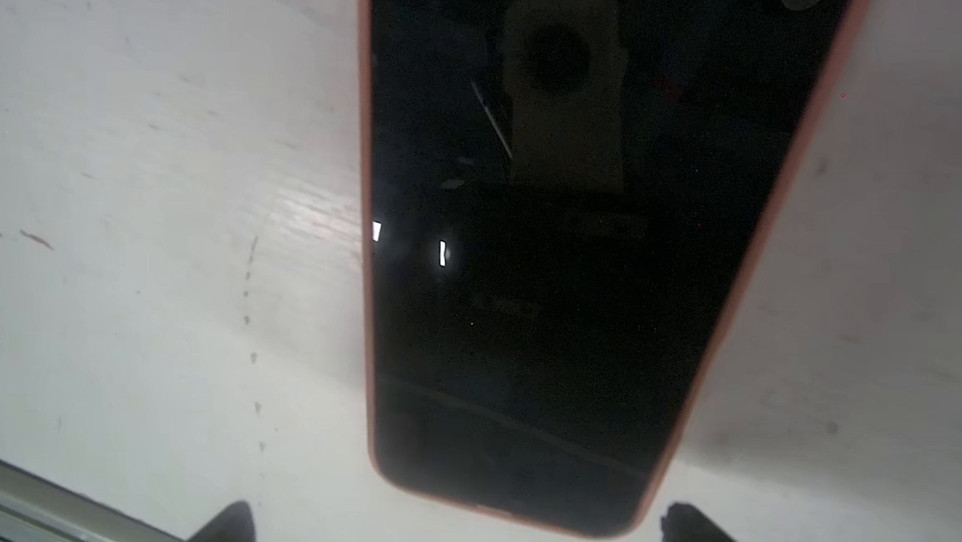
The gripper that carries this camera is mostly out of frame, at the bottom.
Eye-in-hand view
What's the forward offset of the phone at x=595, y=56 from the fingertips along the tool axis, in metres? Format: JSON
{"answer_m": 0.02}
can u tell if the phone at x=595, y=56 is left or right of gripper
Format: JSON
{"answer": "right"}
